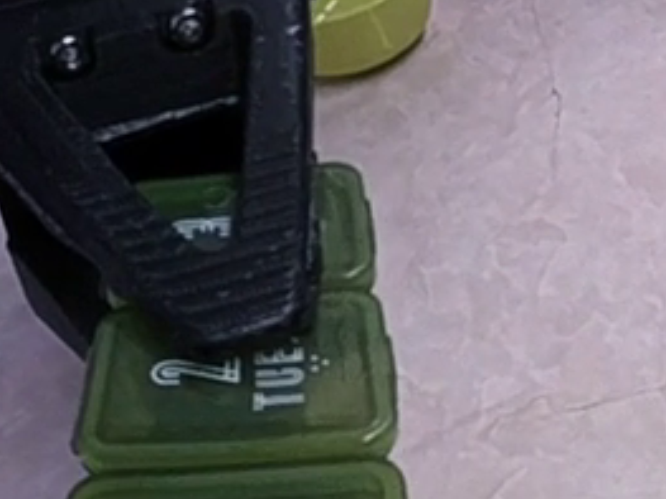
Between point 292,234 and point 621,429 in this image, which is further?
point 621,429

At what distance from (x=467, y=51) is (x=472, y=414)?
24.2 cm

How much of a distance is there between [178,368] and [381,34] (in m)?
0.383

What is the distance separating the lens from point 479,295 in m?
0.350

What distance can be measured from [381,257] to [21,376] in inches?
6.95

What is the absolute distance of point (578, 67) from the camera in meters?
0.436

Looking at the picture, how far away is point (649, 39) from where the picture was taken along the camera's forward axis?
1.424 ft

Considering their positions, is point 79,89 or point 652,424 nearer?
point 79,89

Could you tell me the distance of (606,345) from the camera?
0.310m

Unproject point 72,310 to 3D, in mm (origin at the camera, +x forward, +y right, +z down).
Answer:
(156, -46, 11)

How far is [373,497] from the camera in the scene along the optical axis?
0.097 meters

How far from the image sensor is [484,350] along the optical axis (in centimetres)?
32.9

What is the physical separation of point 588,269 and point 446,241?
6.5 centimetres

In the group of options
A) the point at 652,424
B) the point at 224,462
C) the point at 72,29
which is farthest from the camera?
the point at 652,424

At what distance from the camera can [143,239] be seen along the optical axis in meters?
0.121

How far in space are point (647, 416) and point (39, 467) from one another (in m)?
0.239

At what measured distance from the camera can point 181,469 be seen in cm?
10.3

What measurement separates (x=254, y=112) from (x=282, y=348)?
4.0 centimetres

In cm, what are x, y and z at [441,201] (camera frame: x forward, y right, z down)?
(39.8, 4.9, -2.1)

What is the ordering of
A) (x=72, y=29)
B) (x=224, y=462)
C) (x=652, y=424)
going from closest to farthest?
(x=224, y=462), (x=72, y=29), (x=652, y=424)

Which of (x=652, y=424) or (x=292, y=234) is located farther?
(x=652, y=424)

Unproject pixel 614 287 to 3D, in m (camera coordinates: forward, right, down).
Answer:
(0.329, 0.106, 0.016)

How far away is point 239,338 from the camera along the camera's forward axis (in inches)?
4.43
